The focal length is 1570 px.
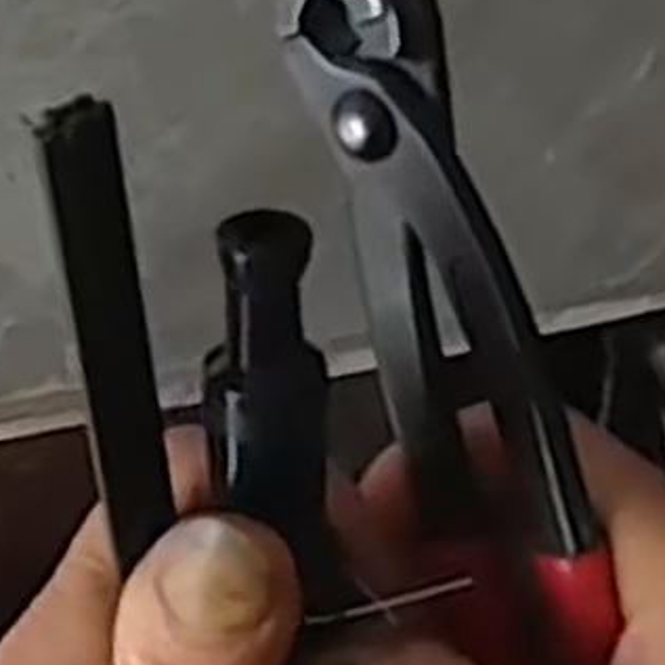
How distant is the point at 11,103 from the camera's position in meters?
0.392

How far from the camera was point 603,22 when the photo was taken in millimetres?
425

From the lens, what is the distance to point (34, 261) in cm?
36.9

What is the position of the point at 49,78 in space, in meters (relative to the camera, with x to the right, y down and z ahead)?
(-0.072, -0.065, 0.395)

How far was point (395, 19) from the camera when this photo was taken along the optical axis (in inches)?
9.50

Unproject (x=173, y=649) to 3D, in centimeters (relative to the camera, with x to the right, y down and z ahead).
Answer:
(-2.3, 4.5, 22.4)

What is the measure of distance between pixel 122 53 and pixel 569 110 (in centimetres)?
11.6

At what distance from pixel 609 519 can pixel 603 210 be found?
14.5 centimetres

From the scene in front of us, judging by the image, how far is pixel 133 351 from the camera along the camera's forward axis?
0.727 feet

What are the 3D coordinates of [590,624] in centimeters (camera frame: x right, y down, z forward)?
(4.1, 4.6, 26.0)

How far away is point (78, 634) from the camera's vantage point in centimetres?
24.0

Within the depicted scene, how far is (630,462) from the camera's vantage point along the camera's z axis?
27.5cm

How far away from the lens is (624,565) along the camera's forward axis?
0.260 metres

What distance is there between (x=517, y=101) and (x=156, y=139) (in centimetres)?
9.4

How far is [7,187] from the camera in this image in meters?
0.380

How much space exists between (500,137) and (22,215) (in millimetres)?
123
